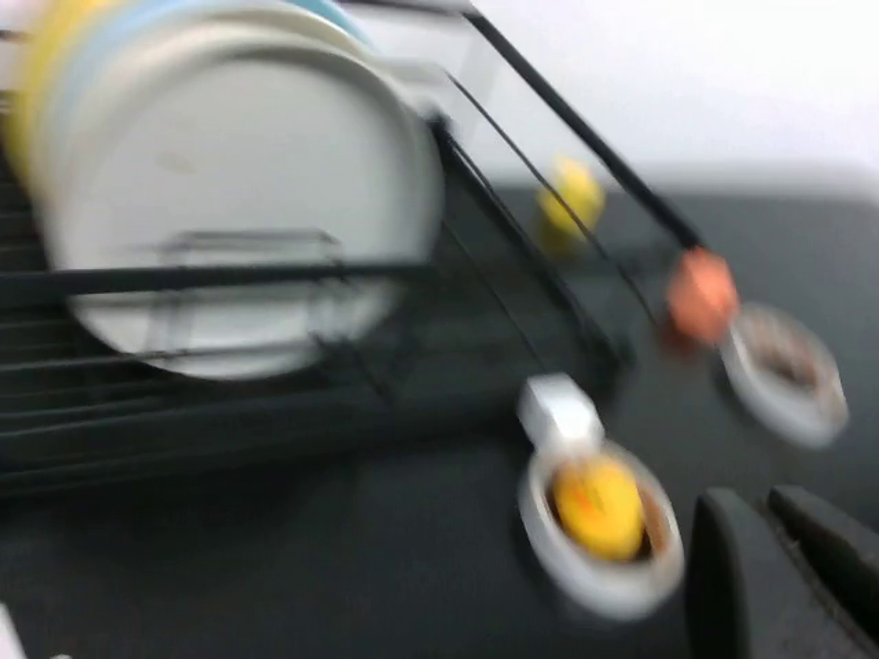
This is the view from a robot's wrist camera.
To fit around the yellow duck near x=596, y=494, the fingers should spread 5 centimeters.
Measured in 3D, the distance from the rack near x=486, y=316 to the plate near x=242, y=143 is 27 centimeters.
